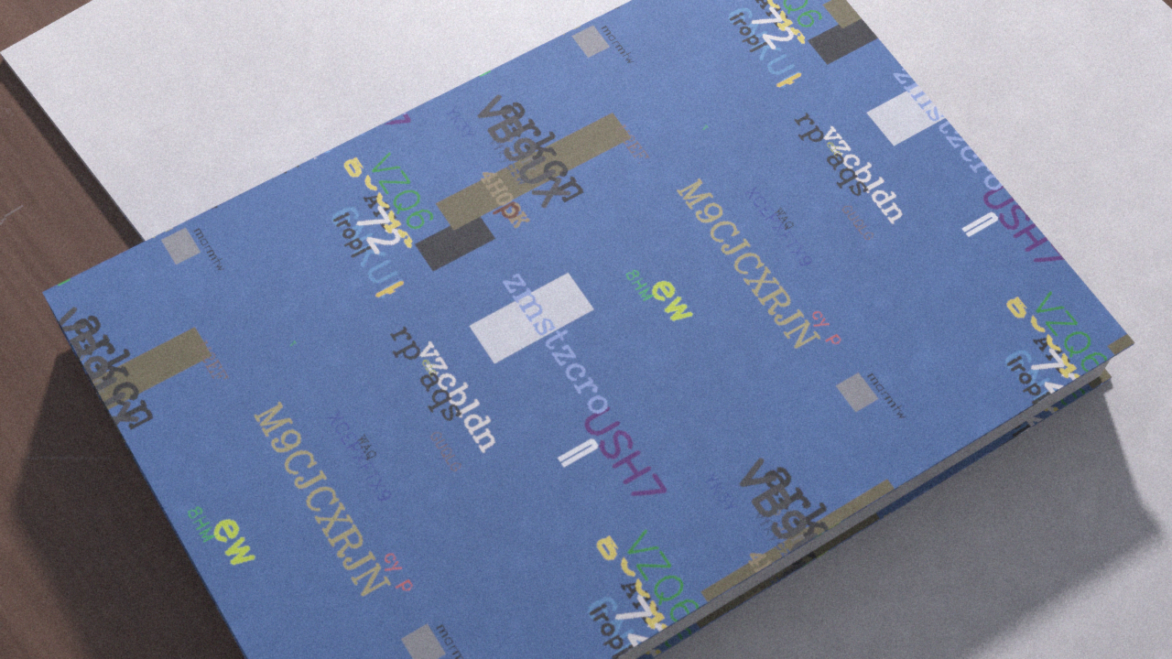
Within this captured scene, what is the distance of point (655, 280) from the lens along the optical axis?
1.195 ft

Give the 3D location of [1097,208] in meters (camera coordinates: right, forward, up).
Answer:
(0.110, 0.395, 0.026)

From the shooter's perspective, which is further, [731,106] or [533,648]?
[731,106]

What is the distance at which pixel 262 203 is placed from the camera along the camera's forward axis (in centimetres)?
36.9

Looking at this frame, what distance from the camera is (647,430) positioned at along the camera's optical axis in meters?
0.349

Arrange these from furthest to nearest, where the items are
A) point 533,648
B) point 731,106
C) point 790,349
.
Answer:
1. point 731,106
2. point 790,349
3. point 533,648

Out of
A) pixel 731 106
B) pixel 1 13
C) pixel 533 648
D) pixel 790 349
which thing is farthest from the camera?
pixel 1 13

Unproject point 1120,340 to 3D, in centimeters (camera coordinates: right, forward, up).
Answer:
(10.6, 36.1, -0.2)

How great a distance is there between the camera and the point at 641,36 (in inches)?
15.39

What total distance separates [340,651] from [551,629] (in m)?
0.038

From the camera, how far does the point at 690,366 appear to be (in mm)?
356

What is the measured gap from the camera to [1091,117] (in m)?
0.405

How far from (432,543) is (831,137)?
0.120 meters

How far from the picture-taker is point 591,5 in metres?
0.415

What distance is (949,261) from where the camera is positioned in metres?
0.368

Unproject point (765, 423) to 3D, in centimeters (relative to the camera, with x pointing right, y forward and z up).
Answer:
(3.5, 35.1, -1.8)

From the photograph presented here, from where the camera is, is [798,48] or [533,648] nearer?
[533,648]

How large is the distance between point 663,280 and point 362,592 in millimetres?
86

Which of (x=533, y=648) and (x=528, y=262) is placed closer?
(x=533, y=648)

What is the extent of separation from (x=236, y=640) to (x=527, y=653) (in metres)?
0.058

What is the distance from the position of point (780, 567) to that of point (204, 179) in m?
0.148

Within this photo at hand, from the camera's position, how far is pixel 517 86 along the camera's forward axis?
0.384 m

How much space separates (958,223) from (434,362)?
110 millimetres
